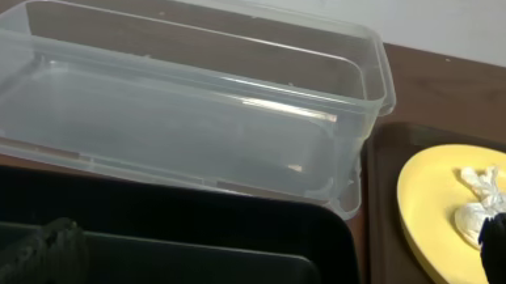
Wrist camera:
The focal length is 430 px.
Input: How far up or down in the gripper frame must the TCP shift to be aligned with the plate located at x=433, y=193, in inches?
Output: It's 6.4 in down.
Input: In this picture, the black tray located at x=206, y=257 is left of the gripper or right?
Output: Left for the black tray located at x=206, y=257.
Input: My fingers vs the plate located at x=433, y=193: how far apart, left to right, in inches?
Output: 5.0 in right or so.
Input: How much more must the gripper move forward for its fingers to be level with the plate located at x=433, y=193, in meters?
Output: 0.208 m in the pointing direction.
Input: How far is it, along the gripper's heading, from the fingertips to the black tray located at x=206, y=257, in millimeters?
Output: 125 mm in the pointing direction.
